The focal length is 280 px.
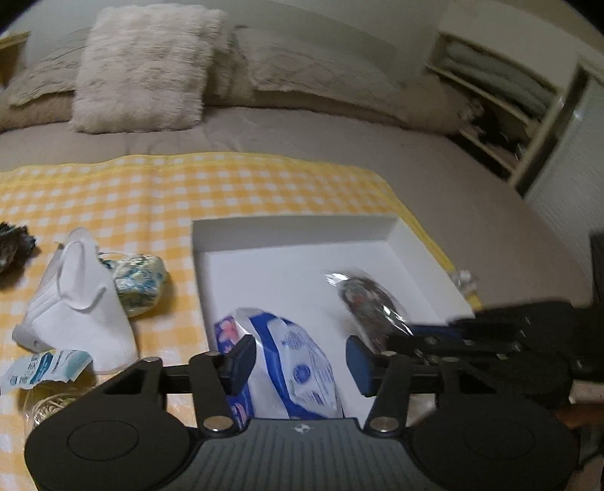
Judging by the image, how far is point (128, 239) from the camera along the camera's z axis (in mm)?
316

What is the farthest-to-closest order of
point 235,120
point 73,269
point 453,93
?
point 453,93 → point 235,120 → point 73,269

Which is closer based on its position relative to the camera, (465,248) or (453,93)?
(465,248)

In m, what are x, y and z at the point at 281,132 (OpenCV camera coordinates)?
(-0.052, -0.368, 0.660)

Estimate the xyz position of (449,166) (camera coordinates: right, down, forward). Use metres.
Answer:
(0.556, -0.409, 0.899)

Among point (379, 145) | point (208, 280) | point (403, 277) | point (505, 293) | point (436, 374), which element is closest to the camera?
point (436, 374)

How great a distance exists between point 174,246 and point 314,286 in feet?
0.603

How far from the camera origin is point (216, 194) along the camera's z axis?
418 mm

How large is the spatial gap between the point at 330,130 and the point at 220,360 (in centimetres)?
82.4

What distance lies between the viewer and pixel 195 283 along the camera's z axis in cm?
29.5

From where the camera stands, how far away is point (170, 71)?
0.460m

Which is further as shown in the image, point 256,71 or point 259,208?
point 256,71

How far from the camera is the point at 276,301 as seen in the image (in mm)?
311

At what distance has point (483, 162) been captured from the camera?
1114 mm

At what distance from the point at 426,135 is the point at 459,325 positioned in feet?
4.181

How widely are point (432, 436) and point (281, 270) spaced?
0.989 ft

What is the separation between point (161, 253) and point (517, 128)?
171.8 cm

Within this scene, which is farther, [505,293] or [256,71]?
[256,71]

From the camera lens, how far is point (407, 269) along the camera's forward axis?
417 mm

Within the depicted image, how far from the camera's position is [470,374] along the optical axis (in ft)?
0.260

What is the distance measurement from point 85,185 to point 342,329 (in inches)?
18.20

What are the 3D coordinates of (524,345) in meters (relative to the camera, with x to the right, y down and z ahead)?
(0.126, 0.039, 0.119)

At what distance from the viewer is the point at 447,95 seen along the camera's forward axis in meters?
1.111
